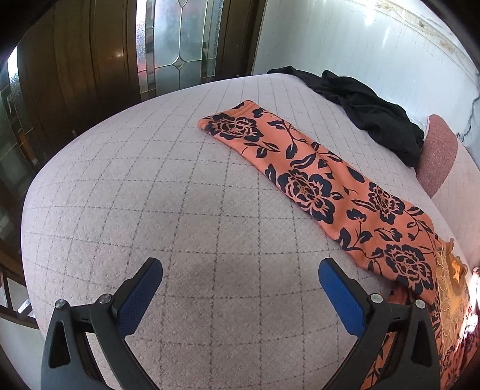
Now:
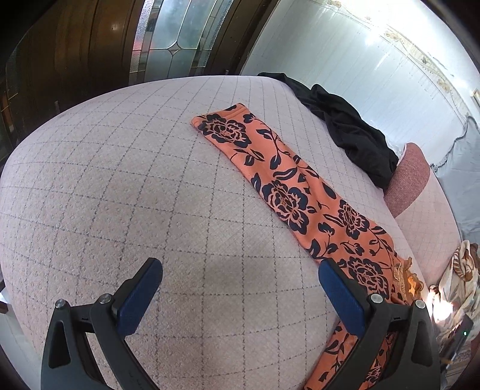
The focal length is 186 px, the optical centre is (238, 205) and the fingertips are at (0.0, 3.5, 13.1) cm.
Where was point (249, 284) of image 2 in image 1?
[267, 284]
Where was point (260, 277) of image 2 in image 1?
[281, 275]
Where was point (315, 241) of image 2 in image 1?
[344, 230]
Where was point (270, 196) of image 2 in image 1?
[287, 186]
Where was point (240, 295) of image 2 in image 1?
[257, 298]
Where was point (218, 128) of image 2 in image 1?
[226, 126]
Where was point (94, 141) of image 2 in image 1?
[104, 157]
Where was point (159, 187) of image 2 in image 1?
[167, 191]
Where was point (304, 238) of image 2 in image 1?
[331, 228]
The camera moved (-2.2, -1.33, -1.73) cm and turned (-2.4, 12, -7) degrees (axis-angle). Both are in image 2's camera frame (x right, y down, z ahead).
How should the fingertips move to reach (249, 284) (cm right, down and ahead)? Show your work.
Same point in image 1: (267, 284)
Lens distortion: small
With the camera's turn undone = (267, 284) rotated by (2.4, -12, 7) degrees = (219, 275)
Disparity in x = 219 − 249 = -30 px
Pixels from centre = 219 − 238 = -19 px
Depth = (focal length × move right − pixels from centre × move ahead) ÷ disparity = (186 × (-2.2) − (-19) × (-1.73)) ÷ (-30) = (-409.2 − 32.87) ÷ (-30) = -442.07 ÷ (-30) = 14.7 cm
Right of the camera ≈ 0.9 cm
Down from the camera ≈ 6.6 cm
Offset = (right, down, depth) − fingertips = (0.9, 6.6, 14.7) − (0.0, 3.5, 13.1) = (0.9, 3.1, 1.6) cm
Would closing now pinch that exact spot? no
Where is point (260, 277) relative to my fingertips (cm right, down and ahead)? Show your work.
Same point in image 1: (281, 275)
Lens distortion: small
With the camera's turn undone = (281, 275) rotated by (2.4, -12, 7) degrees = (233, 267)
Disparity in x = 233 − 260 = -27 px
Pixels from centre = 233 − 238 = -5 px
Depth = (focal length × move right − pixels from centre × move ahead) ÷ disparity = (186 × (-2.2) − (-5) × (-1.73)) ÷ (-27) = (-409.2 − 8.65) ÷ (-27) = -417.85 ÷ (-27) = 15.5 cm
Right of the camera ≈ 2.0 cm
Down from the camera ≈ 6.3 cm
Offset = (right, down, depth) − fingertips = (2.0, 6.3, 15.5) − (0.0, 3.5, 13.1) = (2.0, 2.8, 2.4) cm
Would closing now pinch that exact spot? no
